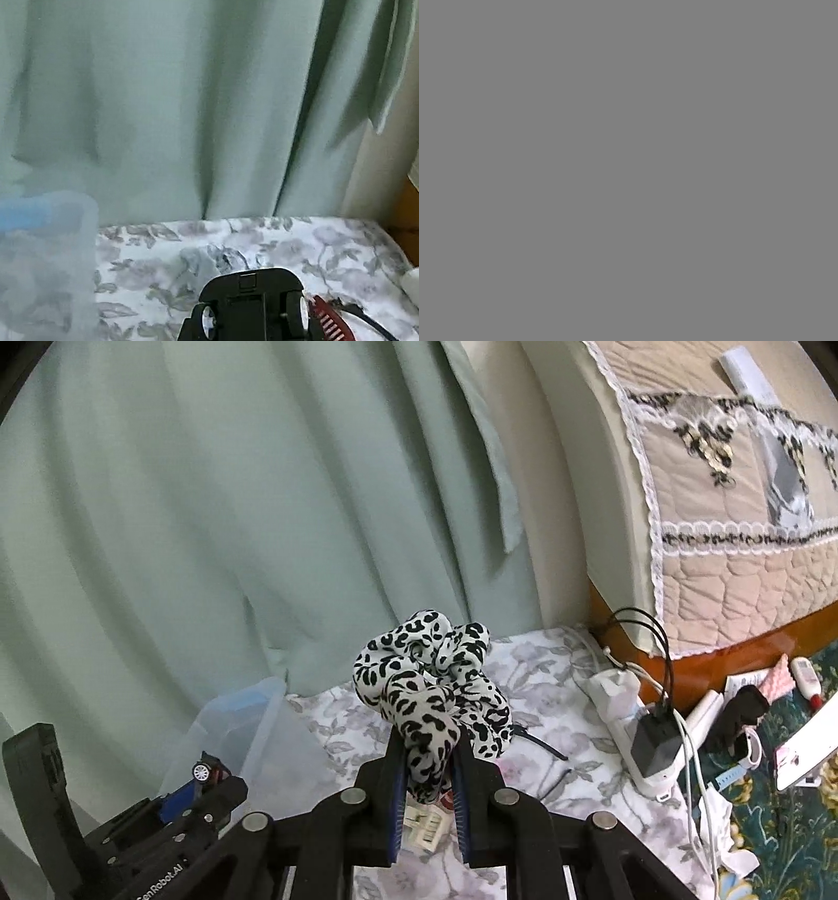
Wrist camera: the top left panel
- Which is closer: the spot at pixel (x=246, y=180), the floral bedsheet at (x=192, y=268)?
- the floral bedsheet at (x=192, y=268)
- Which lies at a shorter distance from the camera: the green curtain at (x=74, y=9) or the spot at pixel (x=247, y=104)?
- the green curtain at (x=74, y=9)
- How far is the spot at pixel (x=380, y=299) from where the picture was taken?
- 42.6 centimeters
